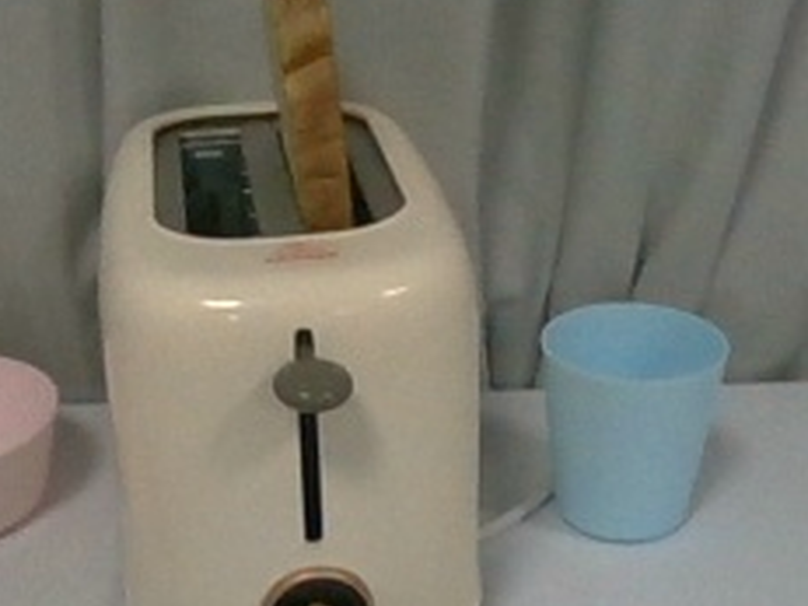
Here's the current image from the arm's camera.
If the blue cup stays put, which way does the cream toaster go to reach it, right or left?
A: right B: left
A
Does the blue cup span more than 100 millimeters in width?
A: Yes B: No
B
